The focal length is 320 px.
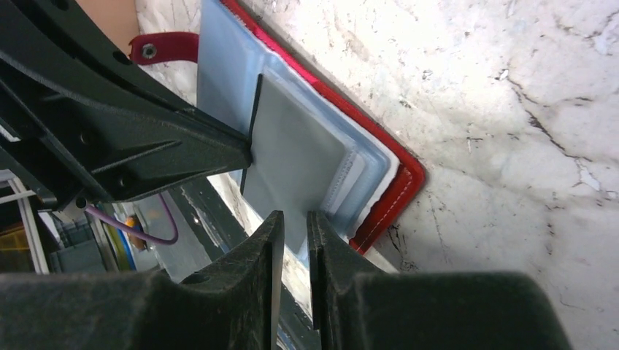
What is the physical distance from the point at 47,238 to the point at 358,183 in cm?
264.0

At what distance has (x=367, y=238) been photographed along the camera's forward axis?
0.137m

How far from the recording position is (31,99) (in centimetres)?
13.6

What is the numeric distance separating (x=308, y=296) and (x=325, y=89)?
0.144 metres

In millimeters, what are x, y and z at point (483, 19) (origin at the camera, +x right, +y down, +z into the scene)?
(45, -41, 81)

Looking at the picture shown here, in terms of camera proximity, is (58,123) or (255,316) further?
(58,123)

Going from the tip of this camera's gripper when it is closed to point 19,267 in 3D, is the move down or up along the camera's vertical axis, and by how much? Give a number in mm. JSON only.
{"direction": "down", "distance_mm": 549}

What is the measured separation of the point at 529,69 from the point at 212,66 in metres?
0.156

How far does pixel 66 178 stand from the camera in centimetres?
16.4

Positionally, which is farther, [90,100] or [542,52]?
[90,100]

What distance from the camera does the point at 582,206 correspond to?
7.8 centimetres

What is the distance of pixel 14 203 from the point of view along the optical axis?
2144mm

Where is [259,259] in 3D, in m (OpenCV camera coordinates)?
(-0.014, 0.023, 0.087)

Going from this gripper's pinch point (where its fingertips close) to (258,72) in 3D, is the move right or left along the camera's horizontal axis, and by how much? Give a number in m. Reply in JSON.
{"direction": "left", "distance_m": 0.018}

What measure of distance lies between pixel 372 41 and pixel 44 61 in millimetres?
134

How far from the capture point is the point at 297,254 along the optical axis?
17.7 centimetres

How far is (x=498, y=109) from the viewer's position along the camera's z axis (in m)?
0.086

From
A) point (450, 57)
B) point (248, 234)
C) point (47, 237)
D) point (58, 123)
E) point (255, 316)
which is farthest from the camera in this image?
point (47, 237)

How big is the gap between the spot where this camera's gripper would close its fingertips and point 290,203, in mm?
14

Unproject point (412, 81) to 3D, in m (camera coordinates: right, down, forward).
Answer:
(0.033, -0.031, 0.103)

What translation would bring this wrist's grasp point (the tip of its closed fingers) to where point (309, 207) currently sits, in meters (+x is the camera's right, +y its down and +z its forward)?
(0.005, -0.004, 0.003)

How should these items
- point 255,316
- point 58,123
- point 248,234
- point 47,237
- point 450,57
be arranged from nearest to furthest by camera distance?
point 255,316, point 450,57, point 58,123, point 248,234, point 47,237

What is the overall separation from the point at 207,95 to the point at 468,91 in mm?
154

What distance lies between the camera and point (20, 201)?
2126 mm

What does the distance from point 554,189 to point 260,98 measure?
4.72 inches

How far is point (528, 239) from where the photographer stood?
0.091m

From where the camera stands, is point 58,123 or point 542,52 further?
point 58,123
